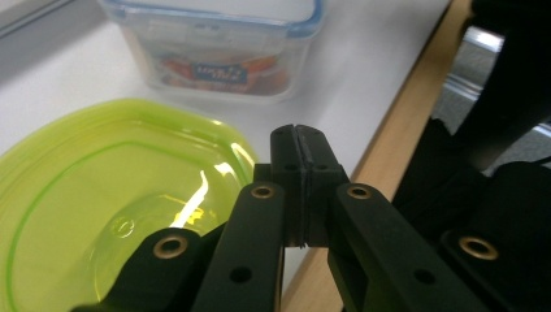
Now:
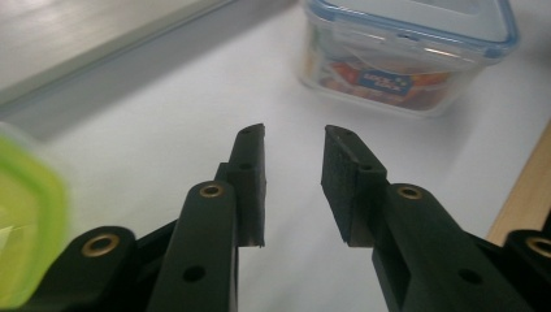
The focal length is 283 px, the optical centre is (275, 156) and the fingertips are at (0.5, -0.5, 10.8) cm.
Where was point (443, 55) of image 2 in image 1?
[251, 41]
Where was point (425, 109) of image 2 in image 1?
[275, 94]
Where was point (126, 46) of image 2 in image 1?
out of view
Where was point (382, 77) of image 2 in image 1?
[215, 68]
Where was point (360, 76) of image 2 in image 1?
[194, 70]
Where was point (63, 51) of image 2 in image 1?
out of view
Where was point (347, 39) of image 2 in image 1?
[154, 36]
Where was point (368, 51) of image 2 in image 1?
[182, 45]
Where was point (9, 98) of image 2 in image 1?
out of view
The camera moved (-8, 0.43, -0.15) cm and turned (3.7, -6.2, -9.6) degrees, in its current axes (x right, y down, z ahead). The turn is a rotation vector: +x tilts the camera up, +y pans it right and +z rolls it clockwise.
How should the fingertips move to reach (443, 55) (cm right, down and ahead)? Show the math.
Same point in image 1: (251, 41)
Lens distortion: small
With the camera's turn undone = (251, 41) rotated by (-3.7, 6.2, 9.6) degrees = (299, 62)
Disparity in x = 299 − 443 = -144 px
Pixels from centre = 299 − 275 = 24 px
Depth = (focal length × move right − pixels from centre × move ahead) ÷ disparity = (283 × (-8) − 24 × (-0.15)) ÷ (-144) = (-2264 − (-3.6)) ÷ (-144) = -2260.4 ÷ (-144) = 15.7 cm
Right of the camera = (x − centre x) × depth ÷ focal length = (443 − 275) × 15.7 ÷ 283 = 9.3 cm
Down from the camera = (y − centre y) × depth ÷ focal length = (55 − 156) × 15.7 ÷ 283 = -5.6 cm
Offset = (right, down, depth) − fingertips = (9.3, -5.6, 15.7) − (0.5, -0.5, 10.8) = (8.8, -5.1, 4.9) cm
Between the fingers? no
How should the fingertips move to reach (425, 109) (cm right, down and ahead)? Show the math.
Same point in image 1: (275, 94)
Lens distortion: small
With the camera's turn undone = (275, 94) rotated by (-3.7, 6.2, 9.6) degrees = (314, 116)
Disparity in x = 314 − 425 = -111 px
Pixels from centre = 314 − 275 = 39 px
Depth = (focal length × move right − pixels from centre × move ahead) ÷ disparity = (283 × (-8) − 39 × (-0.15)) ÷ (-111) = (-2264 − (-5.85)) ÷ (-111) = -2258.15 ÷ (-111) = 20.3 cm
Right of the camera = (x − centre x) × depth ÷ focal length = (425 − 275) × 20.3 ÷ 283 = 10.8 cm
Down from the camera = (y − centre y) × depth ÷ focal length = (109 − 156) × 20.3 ÷ 283 = -3.4 cm
Offset = (right, down, depth) − fingertips = (10.8, -3.4, 20.3) − (0.5, -0.5, 10.8) = (10.3, -2.9, 9.5) cm
Between the fingers? no
